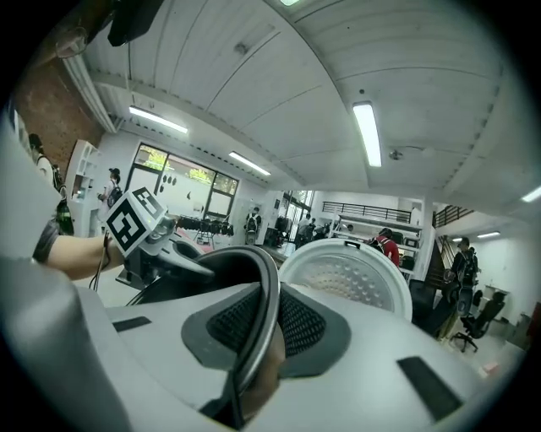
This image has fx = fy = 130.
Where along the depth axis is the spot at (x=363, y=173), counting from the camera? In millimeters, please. Approx. 2405 millimeters
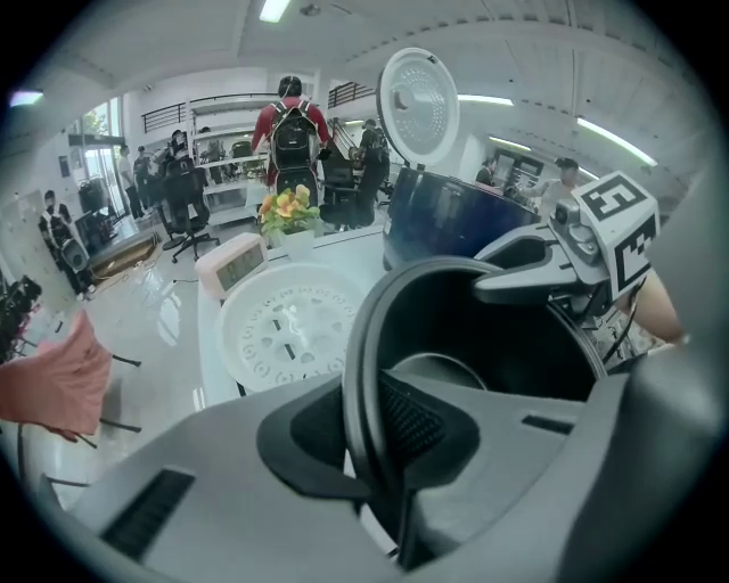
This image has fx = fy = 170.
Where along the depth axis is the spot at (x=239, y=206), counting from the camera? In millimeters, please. Approx. 2459 millimeters
